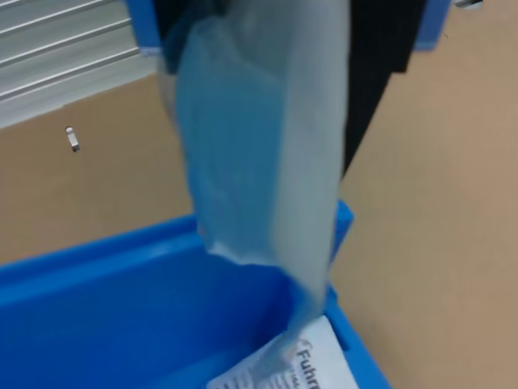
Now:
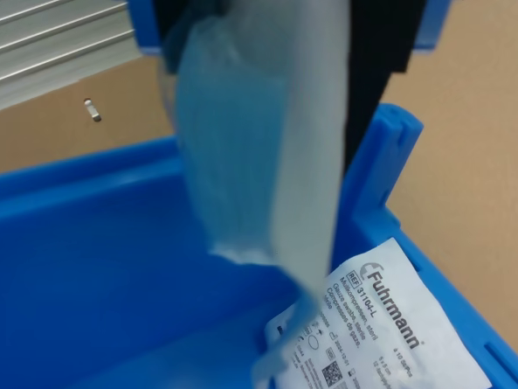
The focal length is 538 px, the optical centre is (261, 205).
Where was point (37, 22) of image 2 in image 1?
[30, 41]
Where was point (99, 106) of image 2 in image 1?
[79, 135]
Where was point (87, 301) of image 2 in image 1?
[25, 372]
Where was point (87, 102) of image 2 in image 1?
[69, 130]
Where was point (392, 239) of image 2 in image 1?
[324, 316]
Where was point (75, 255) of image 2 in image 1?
[4, 344]
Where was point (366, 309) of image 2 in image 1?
[292, 387]
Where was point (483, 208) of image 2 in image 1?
[437, 267]
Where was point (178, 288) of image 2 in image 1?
[118, 353]
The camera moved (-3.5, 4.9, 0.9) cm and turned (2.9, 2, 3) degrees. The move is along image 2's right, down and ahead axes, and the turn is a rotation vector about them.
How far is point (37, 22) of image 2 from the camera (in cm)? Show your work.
Match in image 1: (30, 41)
Lens distortion: small
With the camera's turn undone = (30, 41) rotated by (-2.9, -2, -3) degrees = (3, 81)
Shift in y = 81 - 22 = 59 px
Pixels from centre = 81 - 205 = -124 px
Depth = (focal length * move down - pixels from centre * move ahead) / shift = (538 * 4.9 - (-124) * 0.9) / 59 = (2636.2 - (-111.6)) / 59 = 2747.8 / 59 = 46.6 cm
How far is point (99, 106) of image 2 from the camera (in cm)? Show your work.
Match in image 1: (79, 135)
Lens distortion: small
With the camera's turn undone = (79, 135) rotated by (-2.9, -2, -3) degrees = (56, 172)
Shift in y = 172 - 106 = 66 px
Pixels from centre = 172 - 205 = -33 px
Depth = (focal length * move down - pixels from centre * move ahead) / shift = (538 * 4.9 - (-33) * 0.9) / 66 = (2636.2 - (-29.7)) / 66 = 2665.9 / 66 = 40.4 cm
